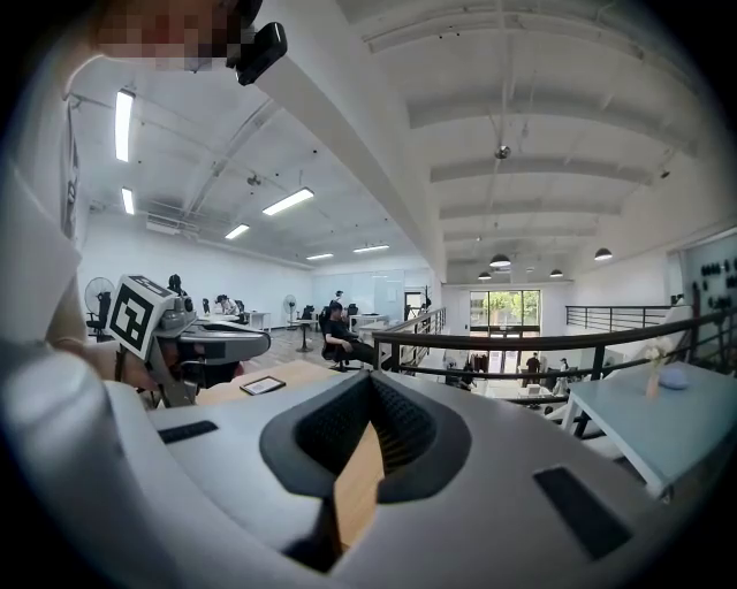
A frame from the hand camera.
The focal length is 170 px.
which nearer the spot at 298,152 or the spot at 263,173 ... the spot at 298,152
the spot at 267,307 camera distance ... 6.3 m
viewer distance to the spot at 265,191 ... 3.5 m
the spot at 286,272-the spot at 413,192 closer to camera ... the spot at 413,192
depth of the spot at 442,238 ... 6.0 m
